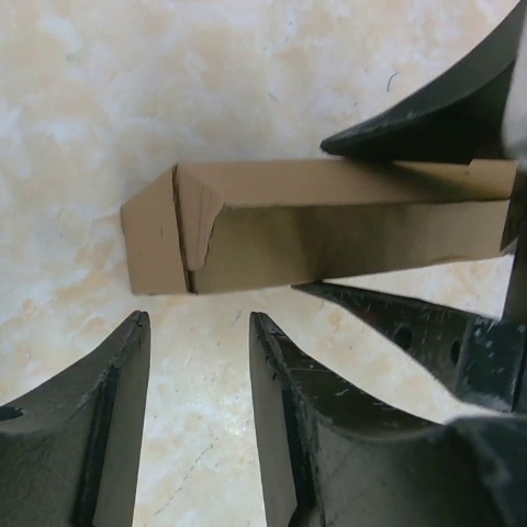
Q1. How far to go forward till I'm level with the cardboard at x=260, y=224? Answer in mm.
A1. 40

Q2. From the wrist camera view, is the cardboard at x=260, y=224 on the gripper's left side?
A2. nope

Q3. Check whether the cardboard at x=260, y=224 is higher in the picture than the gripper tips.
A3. yep

